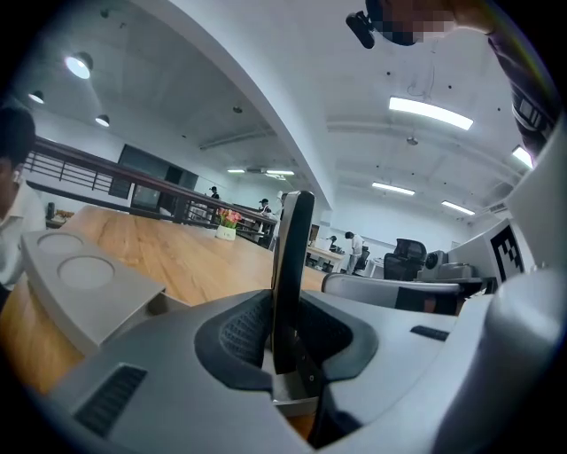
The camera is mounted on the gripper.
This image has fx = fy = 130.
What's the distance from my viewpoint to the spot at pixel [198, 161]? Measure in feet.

17.4 feet

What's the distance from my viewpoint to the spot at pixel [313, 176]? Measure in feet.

9.3 feet

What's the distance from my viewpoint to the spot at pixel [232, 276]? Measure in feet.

1.3 feet

